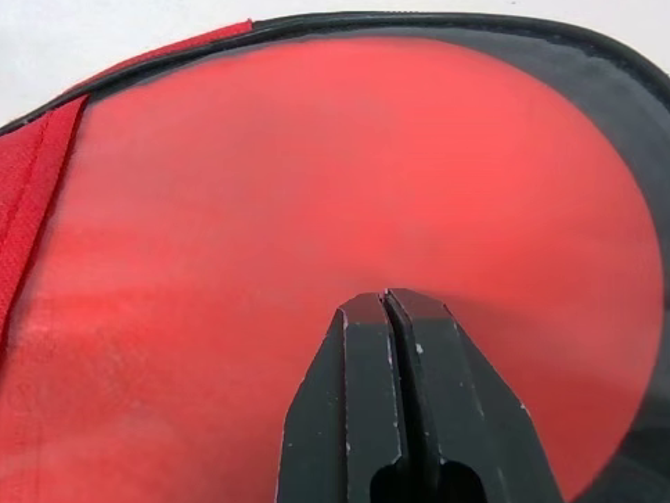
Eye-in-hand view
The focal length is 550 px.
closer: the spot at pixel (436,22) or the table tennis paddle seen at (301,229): table tennis paddle seen at (301,229)
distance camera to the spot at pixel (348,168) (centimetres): 12.9
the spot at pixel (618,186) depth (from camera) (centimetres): 11.9
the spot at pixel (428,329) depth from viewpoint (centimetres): 7.8
